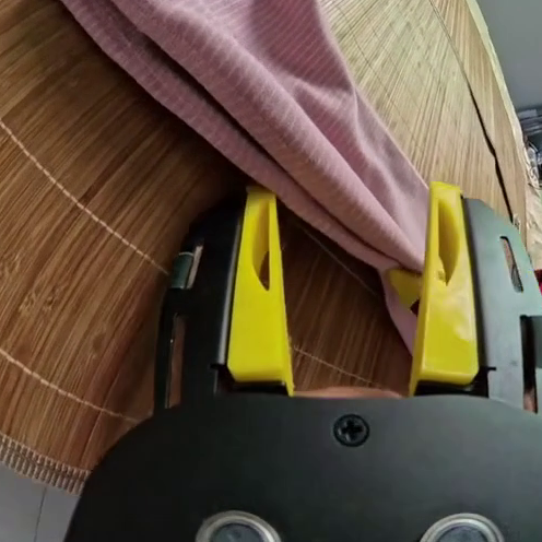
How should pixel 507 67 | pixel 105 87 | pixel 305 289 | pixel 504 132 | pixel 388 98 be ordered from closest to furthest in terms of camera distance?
pixel 105 87
pixel 305 289
pixel 388 98
pixel 504 132
pixel 507 67

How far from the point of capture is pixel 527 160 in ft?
4.596

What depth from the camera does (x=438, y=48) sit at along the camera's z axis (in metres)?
0.406

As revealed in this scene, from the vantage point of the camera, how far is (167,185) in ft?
0.473

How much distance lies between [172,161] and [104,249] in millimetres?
53

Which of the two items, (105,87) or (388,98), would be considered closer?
(105,87)

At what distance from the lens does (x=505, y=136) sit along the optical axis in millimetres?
869

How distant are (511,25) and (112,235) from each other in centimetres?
245.3

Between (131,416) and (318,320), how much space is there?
0.434ft

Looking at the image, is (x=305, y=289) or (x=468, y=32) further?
(x=468, y=32)

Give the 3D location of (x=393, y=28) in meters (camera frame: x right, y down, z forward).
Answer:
(0.151, -0.316, 0.298)

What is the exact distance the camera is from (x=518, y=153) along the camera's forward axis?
1.151 m

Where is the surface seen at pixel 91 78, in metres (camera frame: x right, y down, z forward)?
(-0.089, -0.080, 0.114)

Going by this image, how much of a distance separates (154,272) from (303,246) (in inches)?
3.93

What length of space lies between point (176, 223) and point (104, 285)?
45 mm

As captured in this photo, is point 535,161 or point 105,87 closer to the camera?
point 105,87

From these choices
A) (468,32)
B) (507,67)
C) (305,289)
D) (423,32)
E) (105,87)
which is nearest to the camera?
(105,87)

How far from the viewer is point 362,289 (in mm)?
248

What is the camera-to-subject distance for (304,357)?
0.208m

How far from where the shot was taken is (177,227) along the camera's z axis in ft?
0.488

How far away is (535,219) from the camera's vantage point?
1.349 m

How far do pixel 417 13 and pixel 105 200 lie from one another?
55.1 cm

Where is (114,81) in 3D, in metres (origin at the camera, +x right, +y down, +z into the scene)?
(-0.080, -0.082, 0.122)
